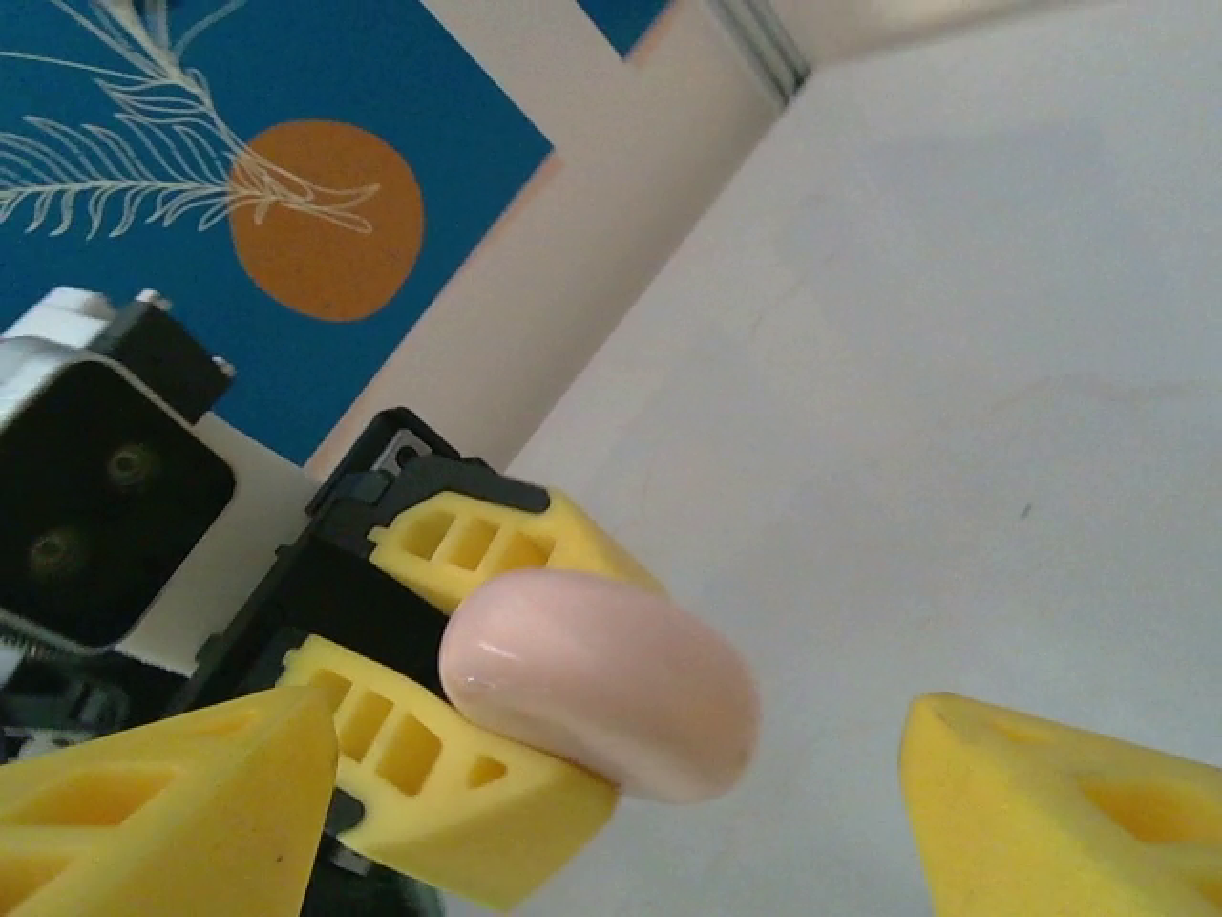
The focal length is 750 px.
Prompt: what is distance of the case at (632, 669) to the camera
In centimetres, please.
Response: About 9.5 centimeters

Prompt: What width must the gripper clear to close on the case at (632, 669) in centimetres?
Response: About 2.6 centimeters

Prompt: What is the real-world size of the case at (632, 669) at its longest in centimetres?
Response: About 4.7 centimeters

